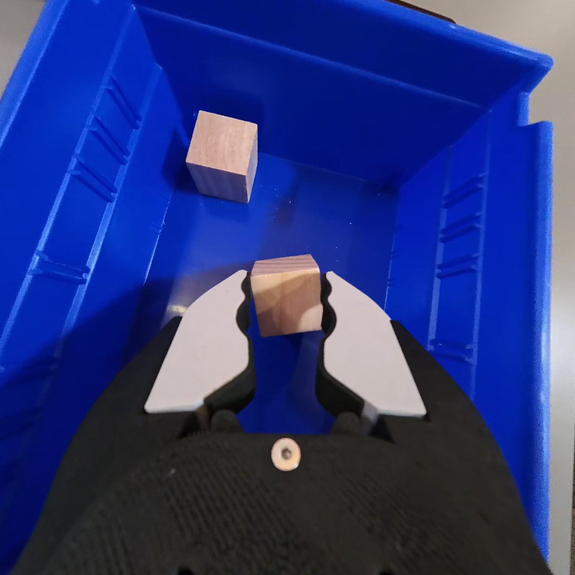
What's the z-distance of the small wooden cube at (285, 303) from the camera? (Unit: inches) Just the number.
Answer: 5.3
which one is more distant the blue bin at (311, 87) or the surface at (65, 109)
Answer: blue bin at (311, 87)
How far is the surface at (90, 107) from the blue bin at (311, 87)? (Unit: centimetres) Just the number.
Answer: 11.6
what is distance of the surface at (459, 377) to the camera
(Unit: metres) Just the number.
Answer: 0.120
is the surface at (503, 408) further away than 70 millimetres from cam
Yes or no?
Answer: Yes
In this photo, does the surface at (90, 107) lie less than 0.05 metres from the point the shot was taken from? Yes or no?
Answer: No
